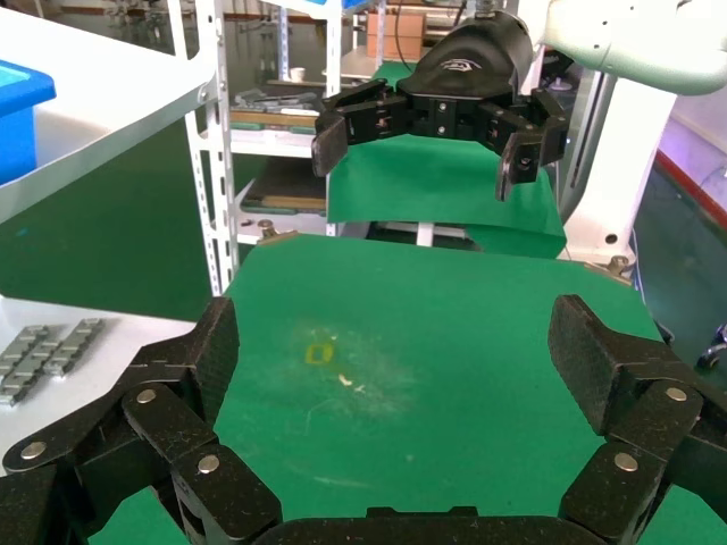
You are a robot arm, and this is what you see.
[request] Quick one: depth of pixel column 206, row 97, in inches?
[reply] 21.6
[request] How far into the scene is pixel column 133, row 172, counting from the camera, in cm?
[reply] 298.5
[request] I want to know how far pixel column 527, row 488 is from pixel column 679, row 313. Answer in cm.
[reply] 209.2
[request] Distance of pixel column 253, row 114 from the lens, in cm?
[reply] 173.5
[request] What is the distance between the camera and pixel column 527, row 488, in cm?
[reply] 45.3
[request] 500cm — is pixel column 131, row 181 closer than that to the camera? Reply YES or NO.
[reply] YES
